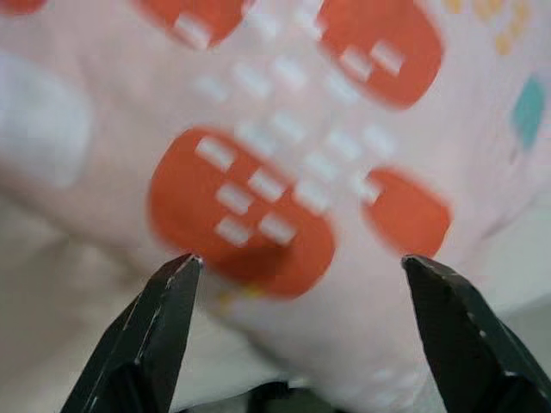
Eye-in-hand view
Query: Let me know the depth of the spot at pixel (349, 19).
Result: About 0.134 meters.
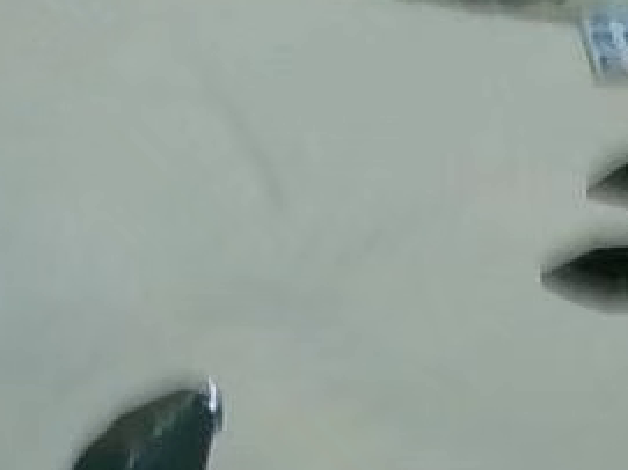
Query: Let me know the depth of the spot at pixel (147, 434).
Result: About 0.096 meters.
